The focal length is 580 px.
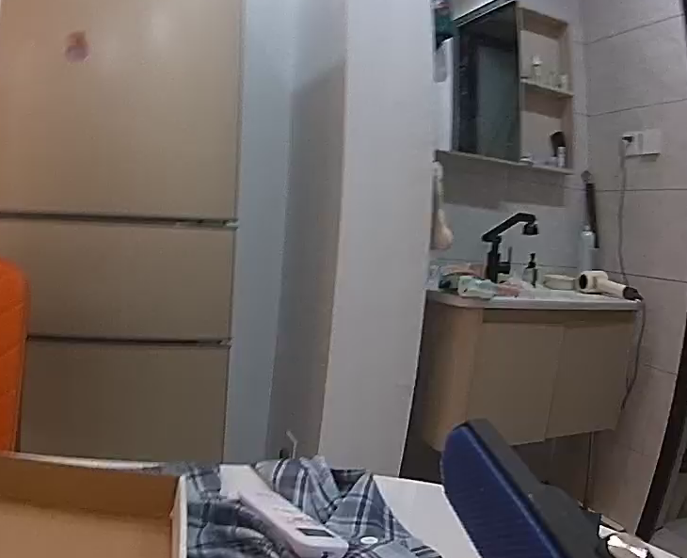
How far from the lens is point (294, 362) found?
1.604m

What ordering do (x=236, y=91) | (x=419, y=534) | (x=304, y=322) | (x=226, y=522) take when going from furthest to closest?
(x=304, y=322), (x=236, y=91), (x=419, y=534), (x=226, y=522)

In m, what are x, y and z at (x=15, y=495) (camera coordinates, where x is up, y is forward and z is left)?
(-0.177, 0.380, 0.248)

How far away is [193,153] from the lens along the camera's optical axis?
3.684ft

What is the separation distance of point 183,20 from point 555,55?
1.545 m

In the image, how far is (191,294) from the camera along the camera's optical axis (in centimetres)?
115.0

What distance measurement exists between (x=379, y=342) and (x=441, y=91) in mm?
901

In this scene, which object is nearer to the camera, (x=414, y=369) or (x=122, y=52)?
(x=122, y=52)

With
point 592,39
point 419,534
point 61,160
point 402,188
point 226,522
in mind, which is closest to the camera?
point 226,522

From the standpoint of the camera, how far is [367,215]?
1.356 meters

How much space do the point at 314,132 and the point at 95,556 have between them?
1.316m

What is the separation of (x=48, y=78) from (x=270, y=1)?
0.901 metres

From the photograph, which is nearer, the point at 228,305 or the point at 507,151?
the point at 228,305

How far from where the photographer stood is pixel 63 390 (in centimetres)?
107.0

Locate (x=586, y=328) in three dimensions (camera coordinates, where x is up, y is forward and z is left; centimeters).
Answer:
(-15.1, 163.7, -74.4)

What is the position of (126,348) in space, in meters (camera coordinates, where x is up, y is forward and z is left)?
(-0.145, 1.110, 0.436)

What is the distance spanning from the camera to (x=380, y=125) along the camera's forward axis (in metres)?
1.349

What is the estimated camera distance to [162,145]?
1.097 m

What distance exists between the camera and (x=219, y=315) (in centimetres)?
117.9

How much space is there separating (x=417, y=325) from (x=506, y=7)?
4.083ft

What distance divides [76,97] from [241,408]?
3.629 ft

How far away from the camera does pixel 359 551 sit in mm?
372

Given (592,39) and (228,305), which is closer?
(228,305)
